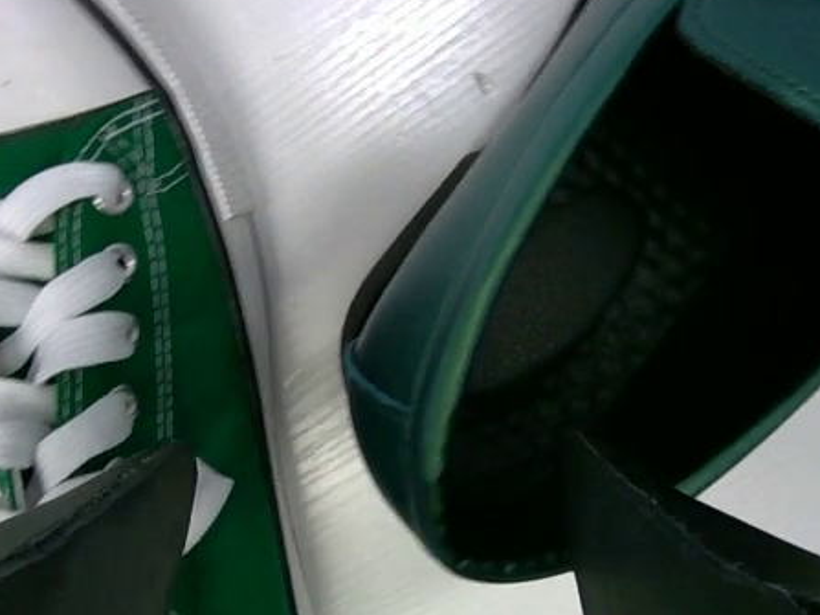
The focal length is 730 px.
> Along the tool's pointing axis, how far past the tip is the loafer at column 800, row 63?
That'd be 0.043 meters.
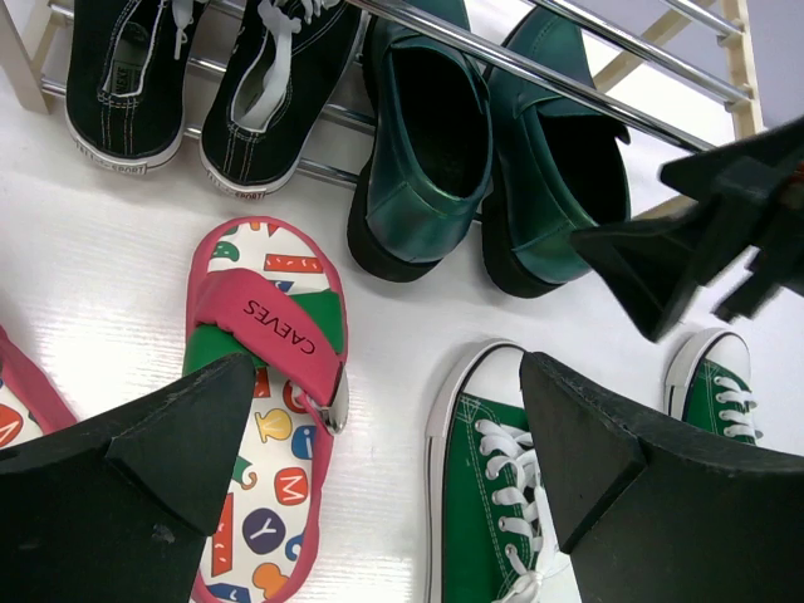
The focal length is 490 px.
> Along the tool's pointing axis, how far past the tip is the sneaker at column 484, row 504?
That'd be 0.029 meters.
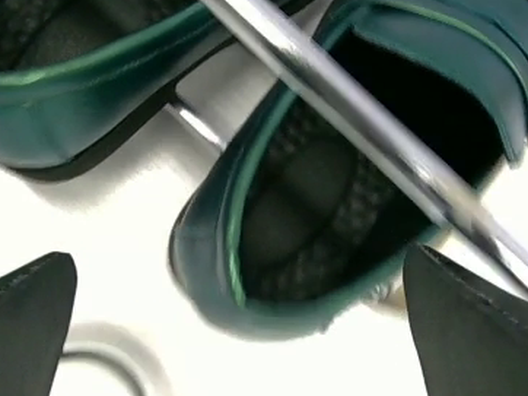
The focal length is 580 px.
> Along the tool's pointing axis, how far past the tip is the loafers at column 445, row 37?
That'd be 0.089 meters.
